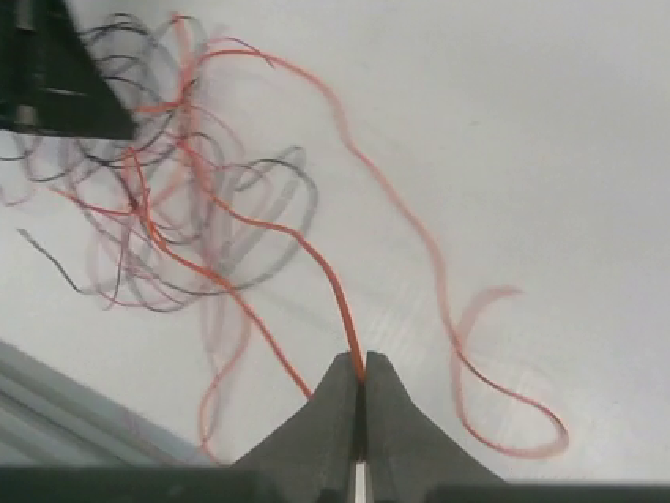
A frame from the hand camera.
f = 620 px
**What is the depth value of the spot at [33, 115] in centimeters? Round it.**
34

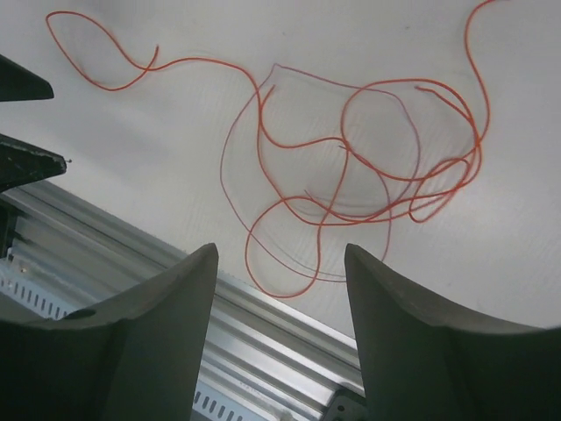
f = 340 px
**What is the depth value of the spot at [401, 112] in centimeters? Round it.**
28

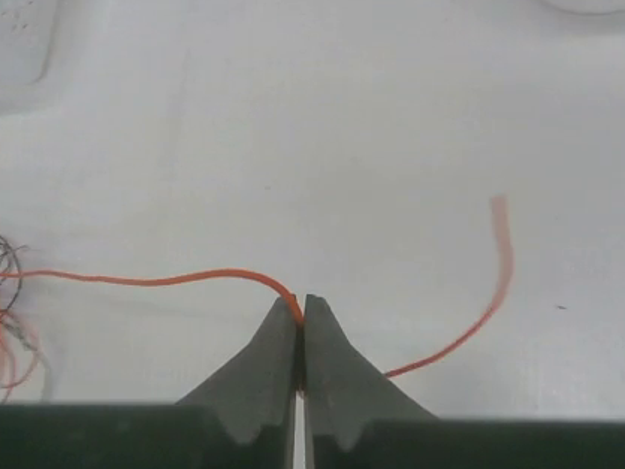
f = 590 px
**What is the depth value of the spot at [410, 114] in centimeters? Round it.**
43

